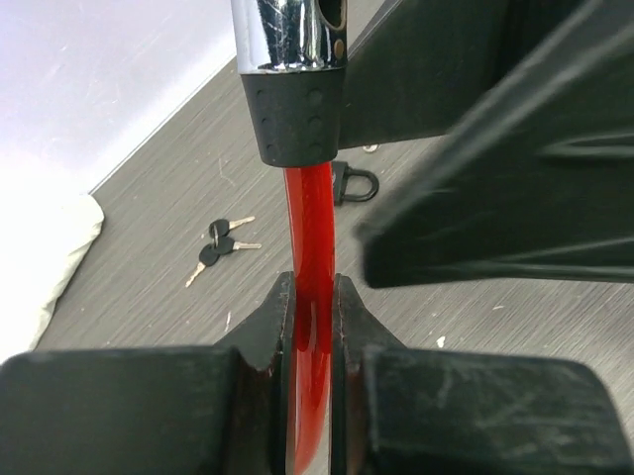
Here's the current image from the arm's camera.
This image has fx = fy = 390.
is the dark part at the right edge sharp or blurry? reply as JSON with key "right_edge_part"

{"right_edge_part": "blurry"}

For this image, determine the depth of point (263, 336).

0.086 metres

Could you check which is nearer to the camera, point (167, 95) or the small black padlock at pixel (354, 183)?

the small black padlock at pixel (354, 183)

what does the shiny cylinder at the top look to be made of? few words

polished metal, probably chrome-plated

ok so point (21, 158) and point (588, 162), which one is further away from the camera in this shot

point (21, 158)

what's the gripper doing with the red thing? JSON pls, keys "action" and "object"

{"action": "holding or closing around it", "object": "long red curved piece with a black and chrome end"}

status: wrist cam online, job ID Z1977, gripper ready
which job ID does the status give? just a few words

job ID Z1977

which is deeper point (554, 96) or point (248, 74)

point (248, 74)

